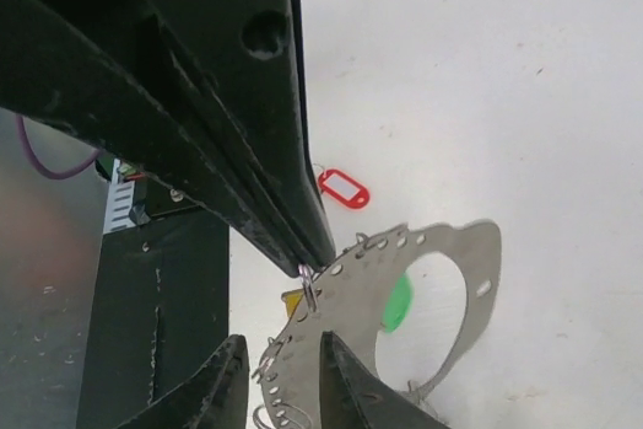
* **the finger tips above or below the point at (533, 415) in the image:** Above.
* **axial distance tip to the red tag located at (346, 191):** 25 centimetres.
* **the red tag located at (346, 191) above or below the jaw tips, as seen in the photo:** Above.
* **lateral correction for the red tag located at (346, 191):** Right: 5 centimetres.
